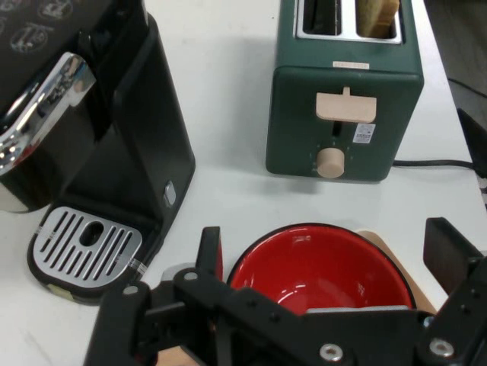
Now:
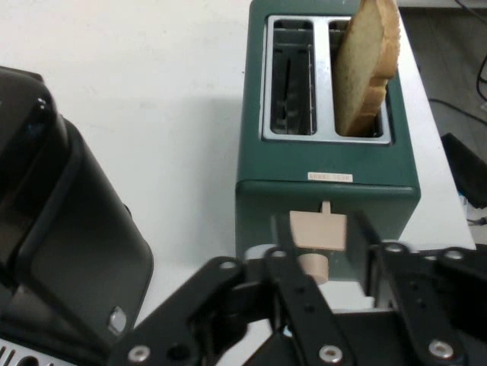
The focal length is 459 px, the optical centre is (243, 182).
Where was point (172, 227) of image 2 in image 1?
[210, 137]
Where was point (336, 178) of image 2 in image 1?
[356, 66]
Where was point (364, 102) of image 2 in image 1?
[381, 11]
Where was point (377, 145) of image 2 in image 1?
[390, 44]
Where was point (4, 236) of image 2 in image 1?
[107, 75]
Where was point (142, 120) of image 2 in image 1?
[184, 54]
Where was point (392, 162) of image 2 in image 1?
[402, 56]
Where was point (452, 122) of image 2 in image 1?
[464, 100]
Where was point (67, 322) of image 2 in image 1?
[137, 174]
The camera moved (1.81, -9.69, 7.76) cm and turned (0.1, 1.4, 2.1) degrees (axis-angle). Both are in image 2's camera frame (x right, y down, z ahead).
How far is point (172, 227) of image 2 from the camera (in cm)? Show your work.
Match in image 1: (210, 137)
Lens distortion: small
Corrected for the turn = (210, 137) rotated by (-0.1, -1.4, -2.1) degrees = (197, 139)
Parallax in y = 139 − 227 = -88 px
Pixels from centre = 139 − 182 = -43 px
Depth = (focal length × move down − pixels from centre × move ahead) ÷ parallax = (459 × (-9.69) − (-43) × 7.76) ÷ (-88) = (-4447.71 − (-333.68)) ÷ (-88) = -4114.03 ÷ (-88) = 46.8 cm
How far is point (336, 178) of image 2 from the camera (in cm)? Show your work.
Match in image 1: (356, 66)
Lens distortion: small
Corrected for the turn = (356, 66) rotated by (-0.1, -1.4, -2.1) degrees = (340, 64)
Parallax in y = 64 − 178 = -114 px
Pixels from centre = 64 − 182 = -118 px
Depth = (focal length × move down − pixels from centre × move ahead) ÷ parallax = (459 × (-9.69) − (-118) × 7.76) ÷ (-114) = (-4447.71 − (-915.68)) ÷ (-114) = -3532.03 ÷ (-114) = 31.0 cm
